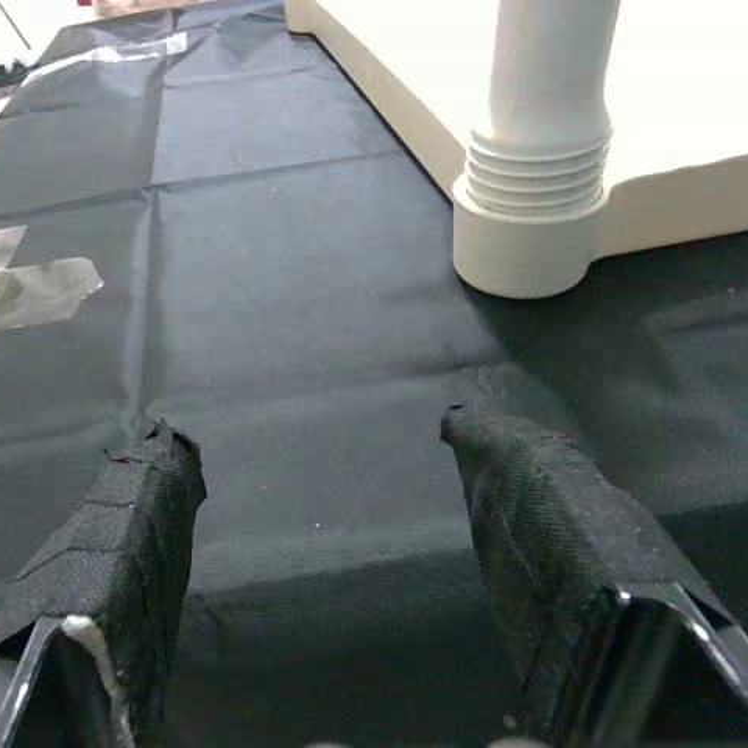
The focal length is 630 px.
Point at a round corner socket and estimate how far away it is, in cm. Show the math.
Position in the image: (508, 256)
Edges: (454, 233), (599, 249)
Size in the image = √((599 - 454)² + (249 - 233)²) = 146 px
Physical size ≈ 5.4 cm
Depth = focal length · physical size / size in the image = 630 · 5.4 / 146 = 23.3 cm
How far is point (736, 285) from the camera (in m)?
0.228
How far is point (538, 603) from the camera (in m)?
0.071
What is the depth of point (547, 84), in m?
0.195
